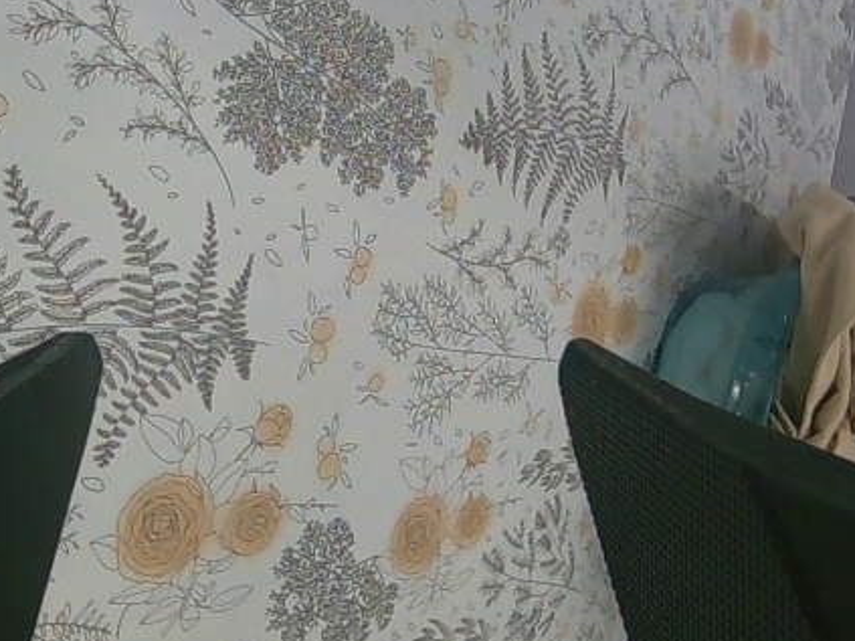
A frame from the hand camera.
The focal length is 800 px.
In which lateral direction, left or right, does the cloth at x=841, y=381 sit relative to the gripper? Right.
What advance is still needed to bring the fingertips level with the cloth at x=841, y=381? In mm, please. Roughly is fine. About 150 millimetres.
